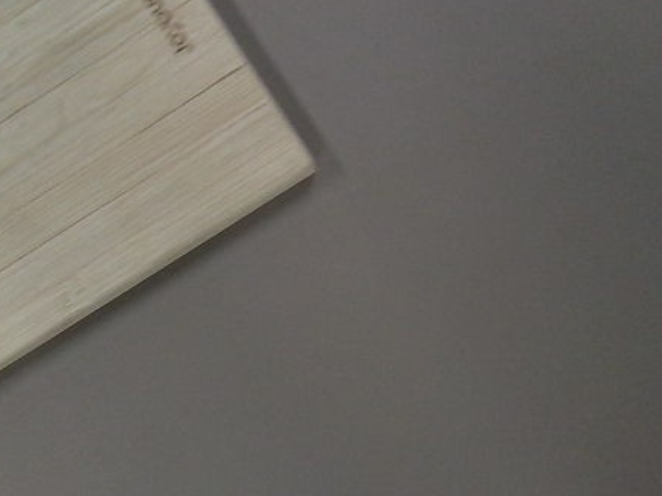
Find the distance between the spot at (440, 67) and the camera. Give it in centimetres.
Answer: 37.9 centimetres
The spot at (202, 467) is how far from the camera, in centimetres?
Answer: 37.1 centimetres
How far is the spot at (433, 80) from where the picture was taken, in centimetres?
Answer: 37.9 centimetres
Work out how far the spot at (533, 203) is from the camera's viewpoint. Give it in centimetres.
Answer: 37.3 centimetres
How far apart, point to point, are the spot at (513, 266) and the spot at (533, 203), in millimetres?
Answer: 34 millimetres
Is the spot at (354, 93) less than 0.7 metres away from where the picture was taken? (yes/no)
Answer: yes
